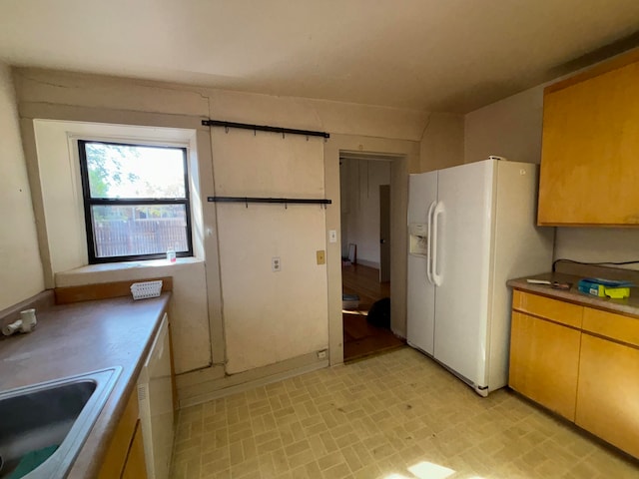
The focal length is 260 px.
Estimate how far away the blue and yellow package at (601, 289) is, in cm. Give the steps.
Endpoints: (577, 285), (630, 291)
Physical span ≈ 33.7 cm
Span in the image = √((630 - 577)² + (291 - 285)²) = 53 px
Depth = focal length × physical span / span in the image = 260 × 33.7 / 53 = 165.3 cm
